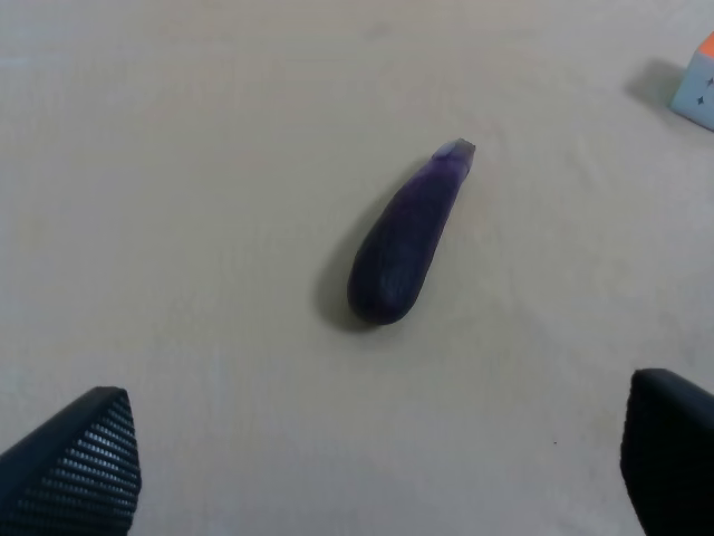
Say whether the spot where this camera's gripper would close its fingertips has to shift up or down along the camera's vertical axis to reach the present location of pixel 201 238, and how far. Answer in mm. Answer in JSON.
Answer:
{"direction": "up", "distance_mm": 48}

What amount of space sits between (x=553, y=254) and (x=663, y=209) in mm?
87

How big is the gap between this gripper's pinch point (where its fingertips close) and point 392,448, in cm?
25.4

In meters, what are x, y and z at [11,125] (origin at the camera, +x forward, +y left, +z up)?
(0.489, 0.248, 0.102)

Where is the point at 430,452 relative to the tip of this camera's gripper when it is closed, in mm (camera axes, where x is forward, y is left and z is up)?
(243, -33, -70)

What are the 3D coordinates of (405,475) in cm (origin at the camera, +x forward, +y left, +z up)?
(35.7, -2.4, -10.7)

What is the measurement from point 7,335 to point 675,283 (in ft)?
1.319

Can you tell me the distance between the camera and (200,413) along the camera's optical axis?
37.3 centimetres

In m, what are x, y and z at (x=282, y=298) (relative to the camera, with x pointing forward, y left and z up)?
(0.414, 0.047, -0.018)

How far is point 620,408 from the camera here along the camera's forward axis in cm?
38.0

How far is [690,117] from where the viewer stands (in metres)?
0.509

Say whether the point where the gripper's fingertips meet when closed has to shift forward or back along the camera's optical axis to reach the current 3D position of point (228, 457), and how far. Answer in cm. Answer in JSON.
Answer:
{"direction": "forward", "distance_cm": 24.0}

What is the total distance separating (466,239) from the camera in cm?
44.2

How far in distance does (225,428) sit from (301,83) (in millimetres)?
275

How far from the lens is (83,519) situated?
3.92 inches

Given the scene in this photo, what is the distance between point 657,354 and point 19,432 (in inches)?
14.06

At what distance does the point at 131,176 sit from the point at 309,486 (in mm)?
245

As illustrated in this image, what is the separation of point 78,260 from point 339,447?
202 millimetres

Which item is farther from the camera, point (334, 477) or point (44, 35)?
point (44, 35)

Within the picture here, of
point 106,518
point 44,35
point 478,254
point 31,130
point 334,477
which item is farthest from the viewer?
point 44,35

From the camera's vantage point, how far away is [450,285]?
42.2 cm

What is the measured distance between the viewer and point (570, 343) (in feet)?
1.318

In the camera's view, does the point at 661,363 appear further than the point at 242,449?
Yes

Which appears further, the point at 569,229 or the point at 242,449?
the point at 569,229

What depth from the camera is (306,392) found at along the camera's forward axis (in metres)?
0.381

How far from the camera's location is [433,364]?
392 mm

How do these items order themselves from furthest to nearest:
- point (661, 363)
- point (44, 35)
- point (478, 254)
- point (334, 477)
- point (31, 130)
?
point (44, 35) > point (31, 130) > point (478, 254) > point (661, 363) > point (334, 477)
